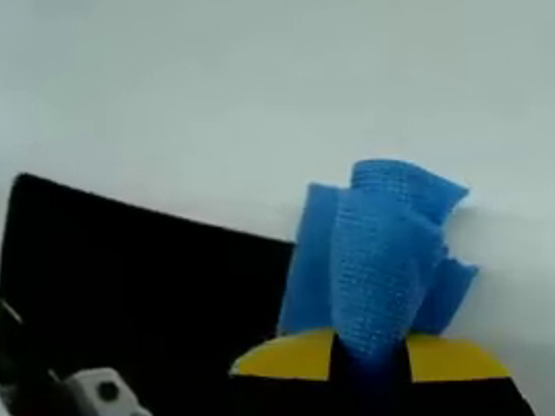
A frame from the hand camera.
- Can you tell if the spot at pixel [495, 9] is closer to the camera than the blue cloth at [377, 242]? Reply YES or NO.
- NO
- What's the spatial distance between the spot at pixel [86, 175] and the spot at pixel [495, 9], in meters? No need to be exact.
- 0.21 m
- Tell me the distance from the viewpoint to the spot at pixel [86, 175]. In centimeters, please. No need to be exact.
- 22 cm
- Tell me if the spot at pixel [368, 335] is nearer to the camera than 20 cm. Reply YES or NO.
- YES
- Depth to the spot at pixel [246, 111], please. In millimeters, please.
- 180 mm
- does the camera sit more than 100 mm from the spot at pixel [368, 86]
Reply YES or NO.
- YES
